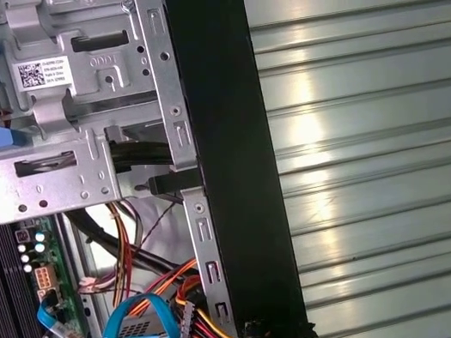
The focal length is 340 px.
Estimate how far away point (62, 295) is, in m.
0.31
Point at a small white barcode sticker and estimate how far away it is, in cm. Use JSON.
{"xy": [44, 73], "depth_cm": 16.0}
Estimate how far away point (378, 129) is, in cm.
34.6
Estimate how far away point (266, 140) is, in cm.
16.3
